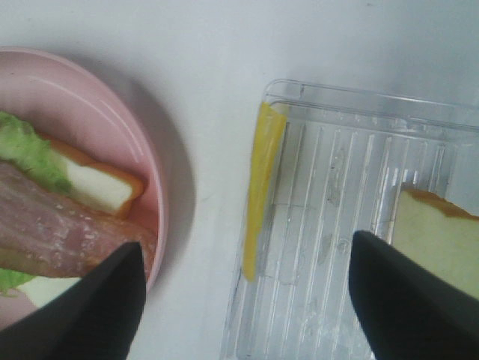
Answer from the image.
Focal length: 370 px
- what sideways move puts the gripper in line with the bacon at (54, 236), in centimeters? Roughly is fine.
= 11 left
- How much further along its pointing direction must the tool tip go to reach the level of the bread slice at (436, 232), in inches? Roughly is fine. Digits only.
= 3
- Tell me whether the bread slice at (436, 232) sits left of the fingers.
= No.
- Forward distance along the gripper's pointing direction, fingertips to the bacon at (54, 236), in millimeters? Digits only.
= 102
